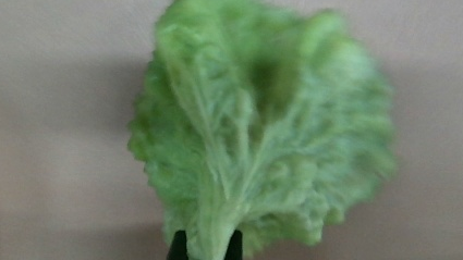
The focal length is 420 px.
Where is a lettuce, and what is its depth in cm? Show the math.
Position in the image: (260, 127)
Endpoints: (146, 72), (315, 242)
Size in the image = √((315 - 146)² + (242 - 72)²) = 240 px
Real size ≈ 8.5 cm
Distance from the camera = focal length · real size / size in the image = 420 · 8.5 / 240 = 14.9 cm
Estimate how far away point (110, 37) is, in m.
0.17
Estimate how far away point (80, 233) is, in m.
0.18
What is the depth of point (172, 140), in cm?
14.8
